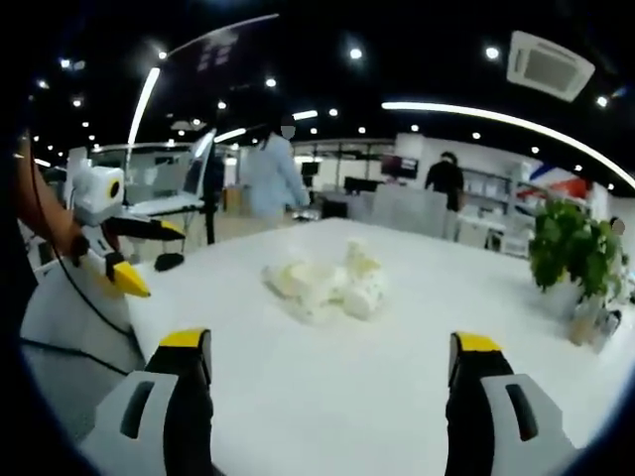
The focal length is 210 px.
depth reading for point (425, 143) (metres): 4.47
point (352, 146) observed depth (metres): 5.47
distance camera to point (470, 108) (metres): 2.34
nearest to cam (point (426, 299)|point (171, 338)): point (171, 338)
